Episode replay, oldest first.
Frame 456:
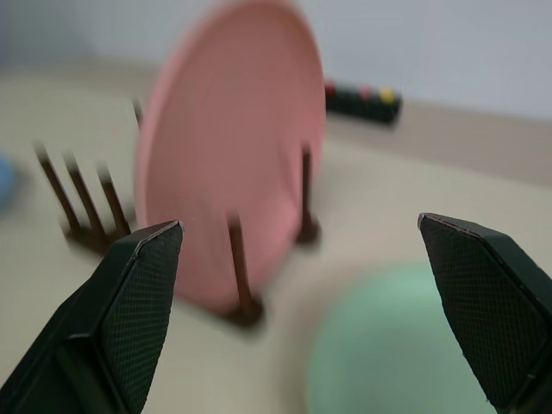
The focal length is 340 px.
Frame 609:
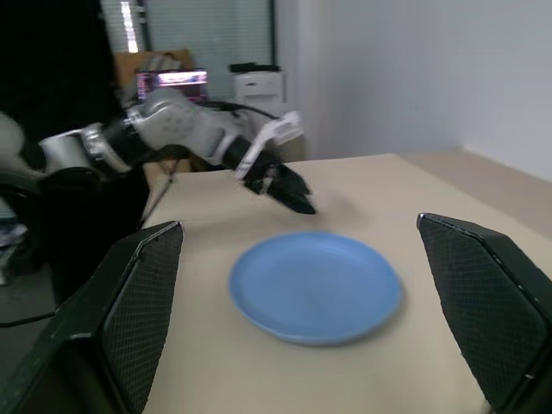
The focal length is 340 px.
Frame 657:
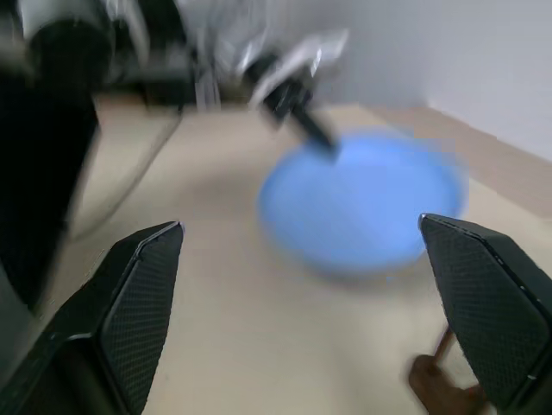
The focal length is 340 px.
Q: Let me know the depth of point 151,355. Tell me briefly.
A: About 7.4 centimeters from the camera.
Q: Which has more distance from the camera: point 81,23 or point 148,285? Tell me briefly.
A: Probably point 81,23.
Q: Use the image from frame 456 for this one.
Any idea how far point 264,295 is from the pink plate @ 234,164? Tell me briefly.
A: Straight line: 10.9 centimeters.
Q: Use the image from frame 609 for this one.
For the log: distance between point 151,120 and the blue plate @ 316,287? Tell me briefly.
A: Around 27.4 centimeters.
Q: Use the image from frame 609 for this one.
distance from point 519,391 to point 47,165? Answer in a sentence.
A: They're about 46.1 centimeters apart.
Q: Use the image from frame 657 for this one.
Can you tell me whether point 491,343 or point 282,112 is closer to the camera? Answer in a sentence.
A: That's point 491,343.
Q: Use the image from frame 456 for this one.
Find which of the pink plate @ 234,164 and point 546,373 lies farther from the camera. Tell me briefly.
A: Probably the pink plate @ 234,164.
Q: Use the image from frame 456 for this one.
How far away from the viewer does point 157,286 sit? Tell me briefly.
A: Looks like 8.0 centimeters.
